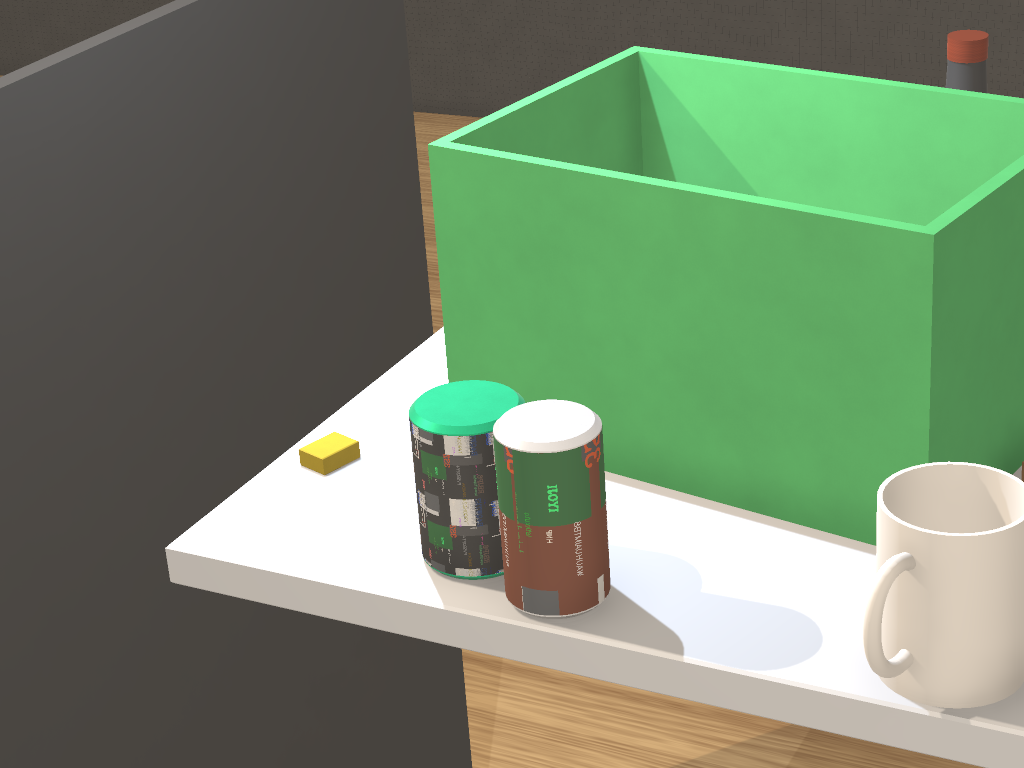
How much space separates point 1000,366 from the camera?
132.5 cm

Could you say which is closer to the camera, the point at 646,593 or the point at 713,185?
the point at 646,593

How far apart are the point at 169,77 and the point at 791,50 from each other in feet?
10.244

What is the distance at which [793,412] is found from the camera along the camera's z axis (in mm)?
1308

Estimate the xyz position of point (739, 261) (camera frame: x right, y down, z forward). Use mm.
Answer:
(144, -77, 1288)

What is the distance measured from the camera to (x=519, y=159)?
136.7 centimetres

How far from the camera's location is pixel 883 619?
1.153m

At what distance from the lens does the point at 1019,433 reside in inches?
54.26

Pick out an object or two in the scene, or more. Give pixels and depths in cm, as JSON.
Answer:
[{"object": "block", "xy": [329, 453], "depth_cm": 144.9}]

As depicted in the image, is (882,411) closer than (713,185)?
Yes

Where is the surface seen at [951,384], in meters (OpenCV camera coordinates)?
(0.272, 0.000, 1.265)

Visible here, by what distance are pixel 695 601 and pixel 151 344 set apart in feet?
2.198

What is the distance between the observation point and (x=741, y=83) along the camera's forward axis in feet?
5.036

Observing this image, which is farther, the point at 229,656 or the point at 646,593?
the point at 229,656

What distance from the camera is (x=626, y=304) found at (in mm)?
1357

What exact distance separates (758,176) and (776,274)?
298 mm

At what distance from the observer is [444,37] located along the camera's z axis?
5050 millimetres

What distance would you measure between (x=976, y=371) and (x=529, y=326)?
0.310 metres
